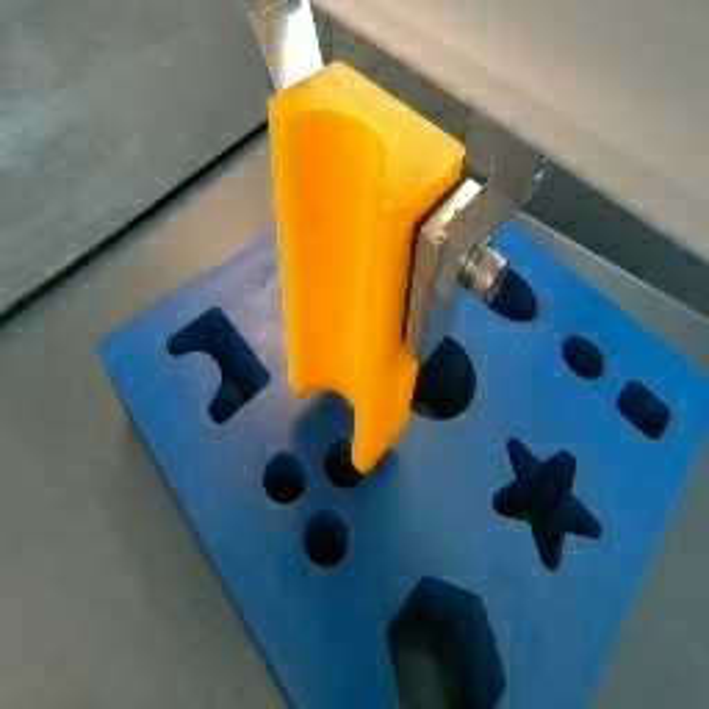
distance from camera to the surface at <40, 247>: 29.1 centimetres
distant one of the surface at <148, 391>, the surface at <156, 134>: the surface at <156, 134>
depth margin the surface at <40, 217> over the surface at <408, 560>: 12.1 centimetres
the surface at <253, 666> z-depth: 19.5 centimetres
point-to-point distance the surface at <148, 391>–the surface at <40, 217>: 16.8 centimetres
the surface at <178, 552> camera depth: 21.8 centimetres
